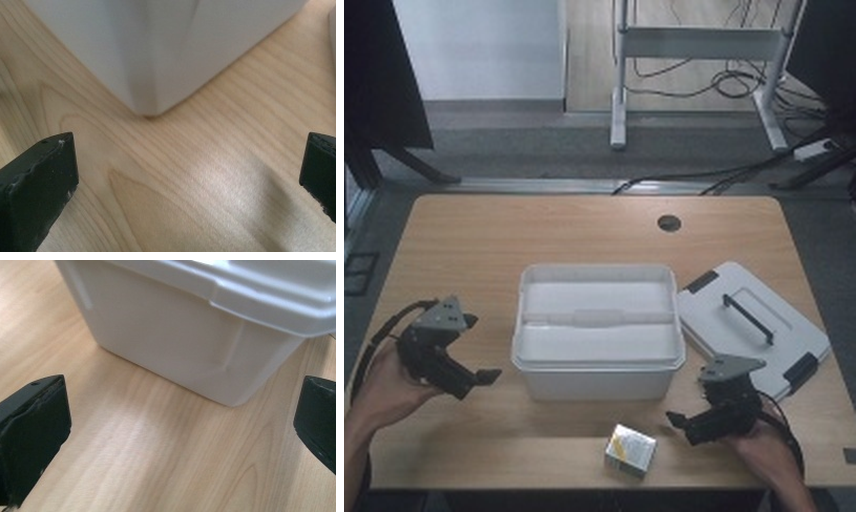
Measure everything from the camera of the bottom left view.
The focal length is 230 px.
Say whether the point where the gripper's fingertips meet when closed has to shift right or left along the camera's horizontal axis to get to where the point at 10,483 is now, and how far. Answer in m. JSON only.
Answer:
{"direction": "left", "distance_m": 0.050}

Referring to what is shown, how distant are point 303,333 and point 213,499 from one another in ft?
0.446

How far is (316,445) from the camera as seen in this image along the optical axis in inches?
2.90

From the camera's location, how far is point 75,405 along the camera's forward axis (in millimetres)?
206

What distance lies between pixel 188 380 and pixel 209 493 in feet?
0.300

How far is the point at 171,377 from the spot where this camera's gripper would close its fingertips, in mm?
95

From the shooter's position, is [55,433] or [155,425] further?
[155,425]

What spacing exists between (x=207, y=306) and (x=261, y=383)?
0.237 feet

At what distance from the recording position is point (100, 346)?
0.235m

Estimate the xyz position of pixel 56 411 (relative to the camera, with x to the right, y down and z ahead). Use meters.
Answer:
(-0.038, 0.009, 0.077)

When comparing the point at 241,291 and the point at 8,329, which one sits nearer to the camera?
the point at 241,291

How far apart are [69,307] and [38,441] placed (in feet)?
0.751

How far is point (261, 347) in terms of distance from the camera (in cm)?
12.5

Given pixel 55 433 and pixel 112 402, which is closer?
pixel 55 433

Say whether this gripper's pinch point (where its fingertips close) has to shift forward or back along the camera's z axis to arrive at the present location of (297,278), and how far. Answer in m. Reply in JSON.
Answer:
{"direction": "back", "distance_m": 0.019}

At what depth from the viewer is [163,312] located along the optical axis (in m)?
0.139

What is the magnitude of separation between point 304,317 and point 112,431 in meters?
0.161

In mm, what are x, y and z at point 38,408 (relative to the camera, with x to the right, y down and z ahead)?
(-39, 7, 68)

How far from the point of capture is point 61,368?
0.732ft

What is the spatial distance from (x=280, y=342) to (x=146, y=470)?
5.33 inches

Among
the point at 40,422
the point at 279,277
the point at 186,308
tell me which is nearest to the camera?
the point at 40,422

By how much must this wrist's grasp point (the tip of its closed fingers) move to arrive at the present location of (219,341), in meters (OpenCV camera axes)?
(0.021, -0.029, 0.025)

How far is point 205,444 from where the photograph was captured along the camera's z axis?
0.632ft

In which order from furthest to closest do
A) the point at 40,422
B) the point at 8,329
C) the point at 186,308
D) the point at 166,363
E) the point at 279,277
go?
the point at 8,329, the point at 166,363, the point at 186,308, the point at 279,277, the point at 40,422

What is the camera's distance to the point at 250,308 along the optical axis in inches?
3.98

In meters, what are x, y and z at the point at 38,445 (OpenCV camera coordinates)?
(-0.039, 0.018, 0.068)

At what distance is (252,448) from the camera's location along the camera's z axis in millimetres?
191
